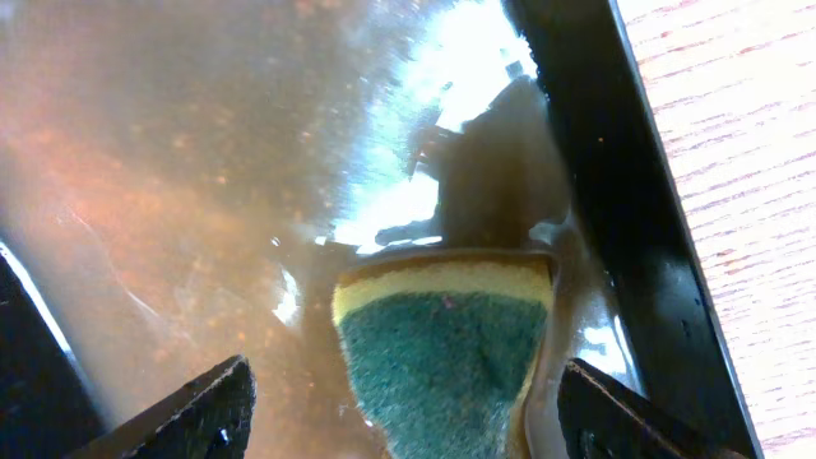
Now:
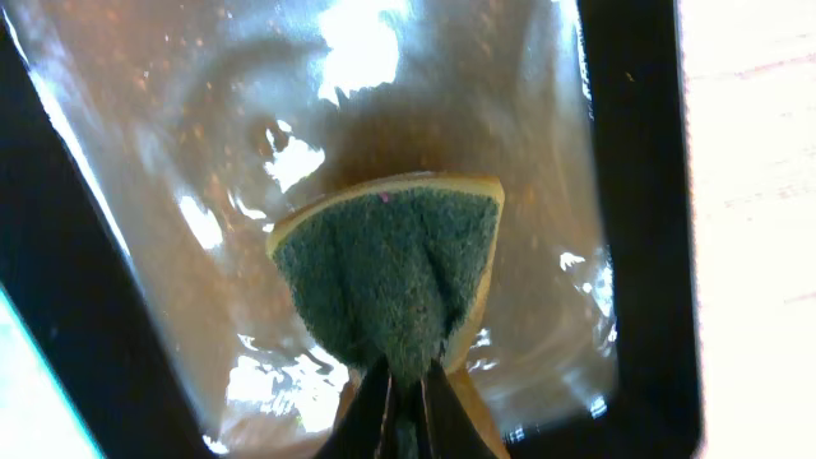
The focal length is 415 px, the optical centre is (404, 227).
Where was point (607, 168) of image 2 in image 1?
[608, 263]
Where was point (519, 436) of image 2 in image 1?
out of view
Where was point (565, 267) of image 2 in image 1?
hidden
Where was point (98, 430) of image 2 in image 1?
out of view
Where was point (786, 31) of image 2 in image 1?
out of view
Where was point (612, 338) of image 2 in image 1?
out of view
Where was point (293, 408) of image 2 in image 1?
out of view
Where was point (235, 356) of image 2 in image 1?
out of view
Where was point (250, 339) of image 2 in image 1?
out of view
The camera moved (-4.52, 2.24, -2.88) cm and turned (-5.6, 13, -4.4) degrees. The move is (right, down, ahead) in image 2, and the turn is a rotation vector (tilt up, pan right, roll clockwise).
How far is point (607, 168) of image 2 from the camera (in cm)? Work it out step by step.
Same point in image 1: (608, 263)
Lens distortion: small
With the camera's turn undone = (608, 263) rotated by (5.6, -13, 4.4) degrees = (499, 232)
Disparity in x = 499 - 607 = -108 px
Pixels from centre = 499 - 404 = 95 px
Depth = (focal length * move right - pixels from centre * move ahead) / disparity = (415 * (-4.52) - 95 * (-2.88)) / (-108) = (-1875.8 - (-273.6)) / (-108) = -1602.2 / (-108) = 14.8 cm
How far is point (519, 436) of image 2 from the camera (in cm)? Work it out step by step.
Same point in image 1: out of view, so can't triangulate
Depth ≈ 18.1 cm
